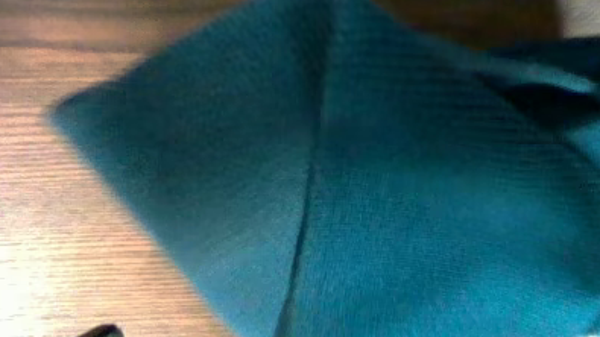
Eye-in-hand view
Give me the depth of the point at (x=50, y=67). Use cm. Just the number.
15.8
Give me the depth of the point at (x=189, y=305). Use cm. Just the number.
19.3
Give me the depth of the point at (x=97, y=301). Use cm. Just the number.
19.4
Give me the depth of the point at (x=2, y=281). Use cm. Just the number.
19.3
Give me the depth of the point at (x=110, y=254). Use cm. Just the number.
18.5
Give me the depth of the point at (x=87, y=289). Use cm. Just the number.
19.2
